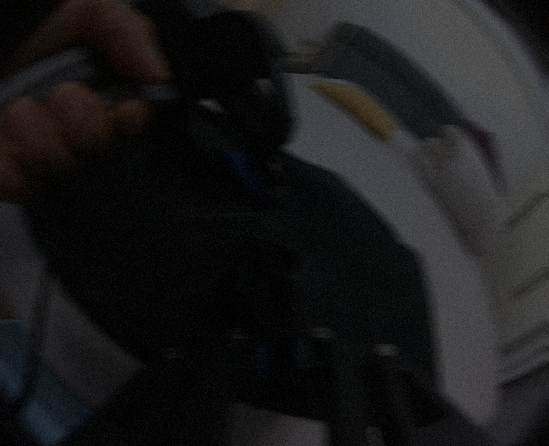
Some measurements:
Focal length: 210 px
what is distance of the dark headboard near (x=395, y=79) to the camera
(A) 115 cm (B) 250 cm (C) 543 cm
A
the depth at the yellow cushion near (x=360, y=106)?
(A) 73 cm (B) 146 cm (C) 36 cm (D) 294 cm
A
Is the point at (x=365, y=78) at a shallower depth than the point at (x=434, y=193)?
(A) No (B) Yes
A
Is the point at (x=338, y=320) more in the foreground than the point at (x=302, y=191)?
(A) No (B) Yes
B
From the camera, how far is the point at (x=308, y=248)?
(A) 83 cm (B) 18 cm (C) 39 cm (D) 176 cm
B
